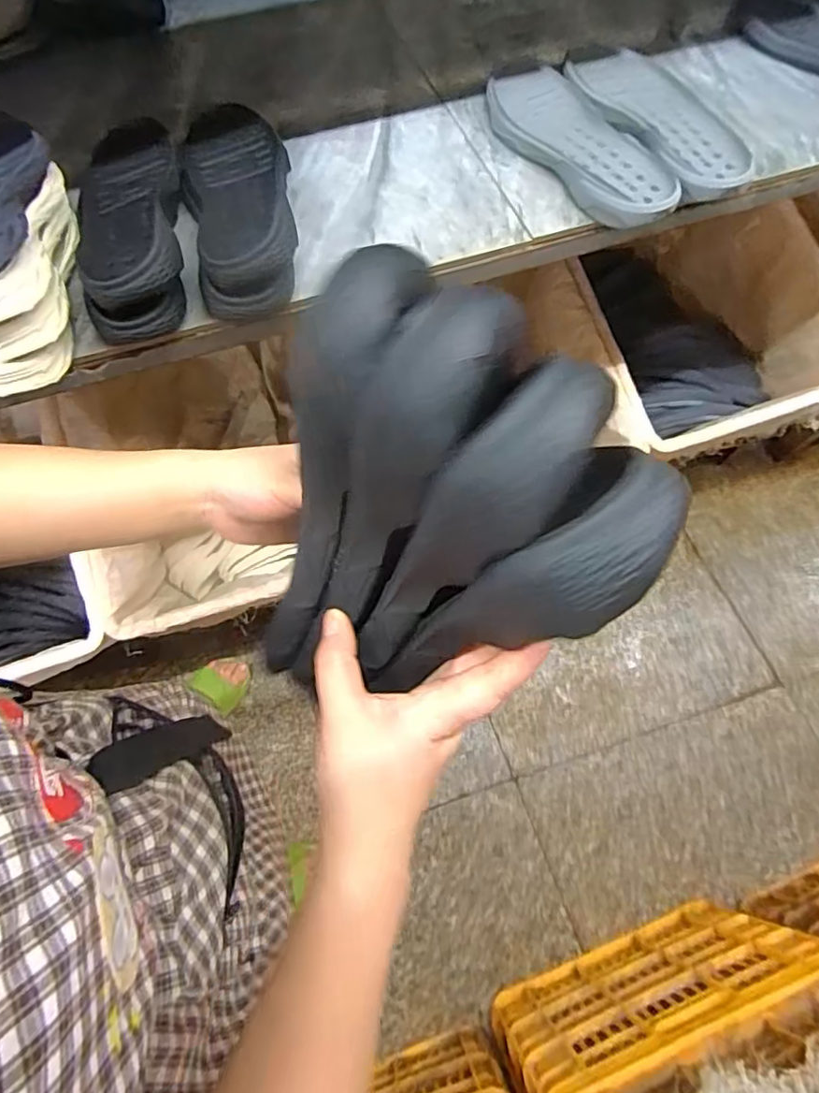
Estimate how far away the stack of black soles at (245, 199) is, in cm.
59.7
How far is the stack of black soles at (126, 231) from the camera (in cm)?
58.8
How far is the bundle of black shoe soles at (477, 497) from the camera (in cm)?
29.9
